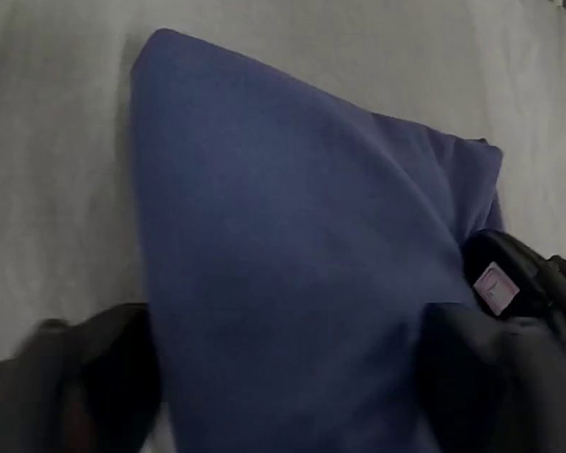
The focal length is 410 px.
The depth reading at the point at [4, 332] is 0.088 m.
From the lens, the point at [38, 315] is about 0.094 m away.
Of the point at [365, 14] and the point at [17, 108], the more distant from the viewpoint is the point at [365, 14].
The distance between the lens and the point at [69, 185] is 0.104 m.
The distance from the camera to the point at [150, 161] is 0.112 m.
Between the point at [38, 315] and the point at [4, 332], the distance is 0.010 m.
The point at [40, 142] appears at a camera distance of 0.100 m.
